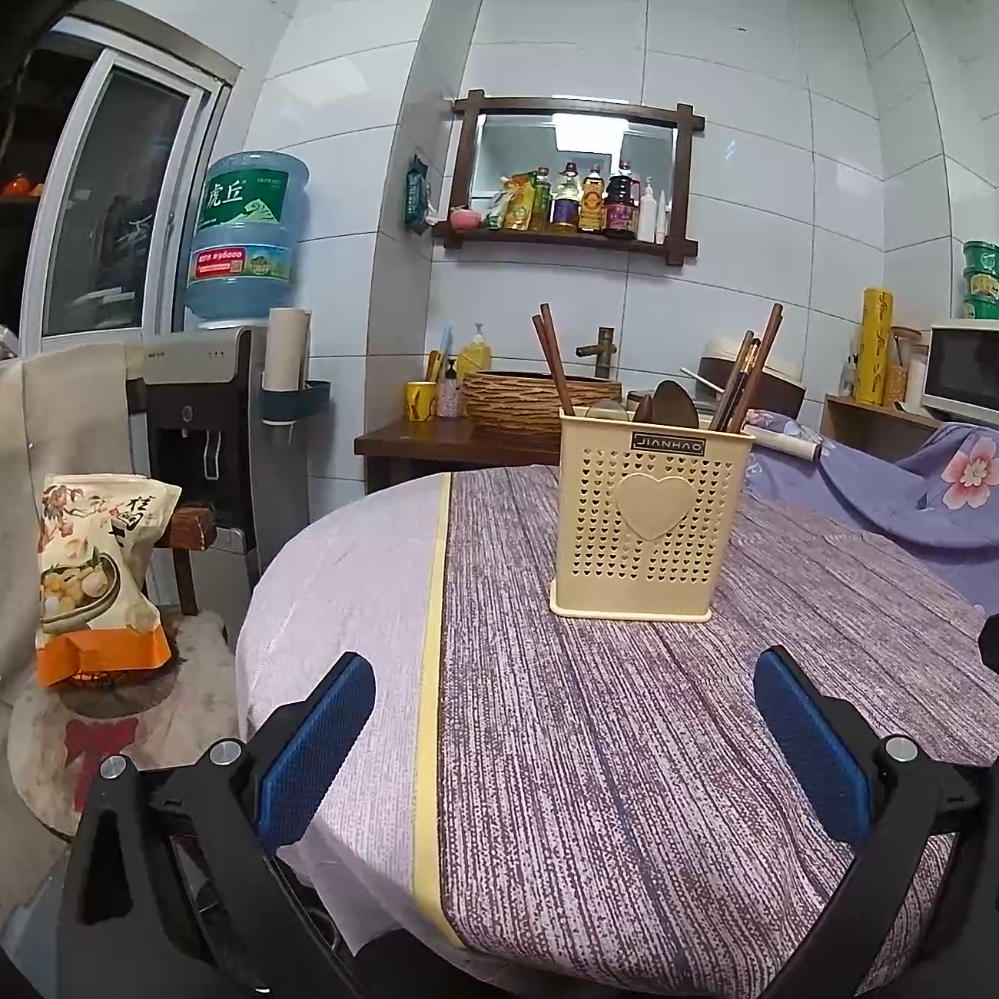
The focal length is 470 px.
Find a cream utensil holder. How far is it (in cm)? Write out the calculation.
Location: (648, 529)
Endpoints: (558, 514), (729, 534)
Span in the image = √((729 − 558)² + (534 − 514)²) = 172 px
True span ≈ 13.1 cm
Distance from the camera = focal length × true span ÷ span in the image = 470 × 13.1 ÷ 172 = 35.8 cm
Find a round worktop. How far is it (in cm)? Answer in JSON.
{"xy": [642, 768], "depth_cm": 22.0}
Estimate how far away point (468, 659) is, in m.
0.300
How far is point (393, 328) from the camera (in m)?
1.092
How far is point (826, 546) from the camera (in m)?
0.557
